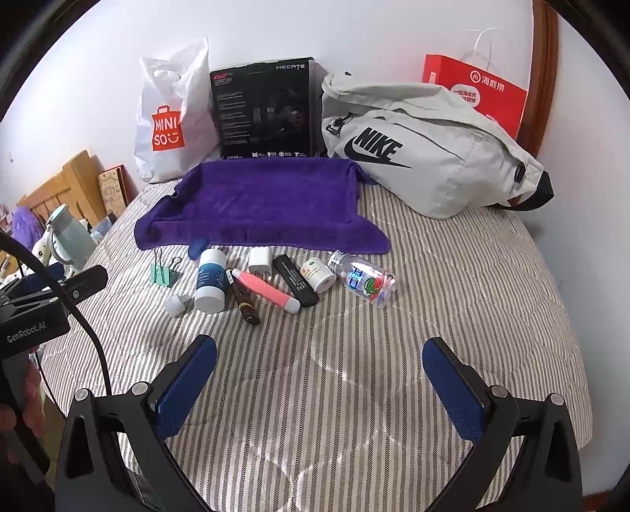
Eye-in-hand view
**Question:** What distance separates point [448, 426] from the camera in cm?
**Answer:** 17.4 centimetres

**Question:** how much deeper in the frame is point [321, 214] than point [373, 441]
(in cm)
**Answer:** 19.2 centimetres

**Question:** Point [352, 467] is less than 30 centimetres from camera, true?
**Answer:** Yes

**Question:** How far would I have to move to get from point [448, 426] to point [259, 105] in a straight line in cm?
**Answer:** 59.4 centimetres

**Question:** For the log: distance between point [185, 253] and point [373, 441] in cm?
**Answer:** 34.3 centimetres

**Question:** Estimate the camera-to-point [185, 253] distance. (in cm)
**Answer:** 32.6 centimetres

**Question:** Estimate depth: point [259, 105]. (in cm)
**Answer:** 40.5 centimetres

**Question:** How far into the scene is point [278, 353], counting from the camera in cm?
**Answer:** 23.1 centimetres

